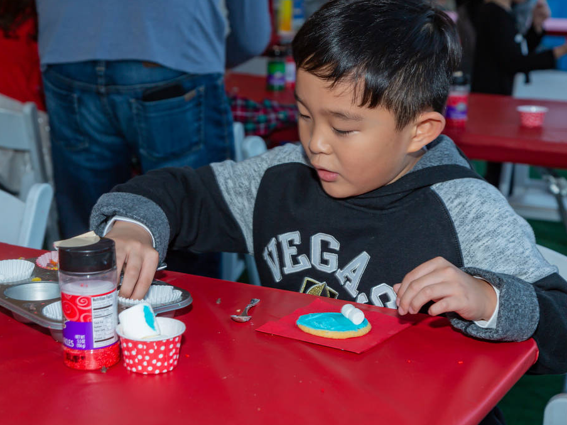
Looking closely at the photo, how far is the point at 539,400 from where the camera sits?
7.68ft

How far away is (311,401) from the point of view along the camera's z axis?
2.50ft

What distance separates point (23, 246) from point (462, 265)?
91 cm

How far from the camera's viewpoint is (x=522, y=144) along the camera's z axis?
229 centimetres

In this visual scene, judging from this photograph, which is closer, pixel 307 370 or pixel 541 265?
pixel 307 370

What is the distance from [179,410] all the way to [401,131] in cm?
68

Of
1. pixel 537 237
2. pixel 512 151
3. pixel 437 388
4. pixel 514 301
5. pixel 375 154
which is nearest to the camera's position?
pixel 437 388

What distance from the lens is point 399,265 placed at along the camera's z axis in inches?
50.1

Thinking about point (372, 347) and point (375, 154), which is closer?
point (372, 347)

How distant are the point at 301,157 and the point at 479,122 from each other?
1.40 meters

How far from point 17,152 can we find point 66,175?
66 cm

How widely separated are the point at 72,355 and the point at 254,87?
106 inches

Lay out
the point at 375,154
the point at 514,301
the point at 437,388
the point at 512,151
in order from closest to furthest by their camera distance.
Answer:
the point at 437,388 → the point at 514,301 → the point at 375,154 → the point at 512,151

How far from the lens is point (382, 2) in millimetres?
1236

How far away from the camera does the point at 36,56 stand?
2670 mm

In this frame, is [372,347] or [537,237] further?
[537,237]

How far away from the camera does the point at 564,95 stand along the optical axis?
11.6 feet

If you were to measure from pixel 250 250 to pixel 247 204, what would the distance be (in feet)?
0.34

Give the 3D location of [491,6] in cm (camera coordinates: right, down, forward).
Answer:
(123, -122, 405)

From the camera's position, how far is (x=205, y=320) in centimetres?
98

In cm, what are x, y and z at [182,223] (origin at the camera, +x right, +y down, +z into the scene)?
(-21, 2, 142)

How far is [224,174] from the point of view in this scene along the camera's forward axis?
1487mm

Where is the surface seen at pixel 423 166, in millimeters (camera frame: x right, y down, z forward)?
(264, -87, 1290)
